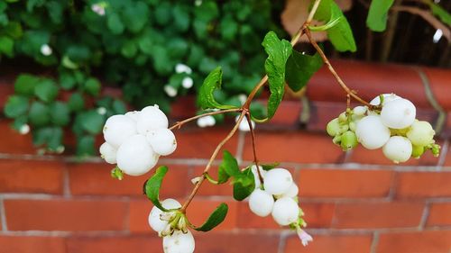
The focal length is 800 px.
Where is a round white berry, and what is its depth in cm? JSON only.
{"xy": [136, 156], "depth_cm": 25.0}
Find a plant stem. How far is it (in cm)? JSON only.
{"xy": [211, 161], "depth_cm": 25.4}
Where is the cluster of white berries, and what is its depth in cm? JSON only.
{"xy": [385, 129], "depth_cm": 26.6}
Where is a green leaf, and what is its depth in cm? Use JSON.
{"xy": [275, 68], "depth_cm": 26.5}
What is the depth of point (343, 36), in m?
0.33
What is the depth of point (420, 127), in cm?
26.5
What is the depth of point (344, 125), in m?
0.28
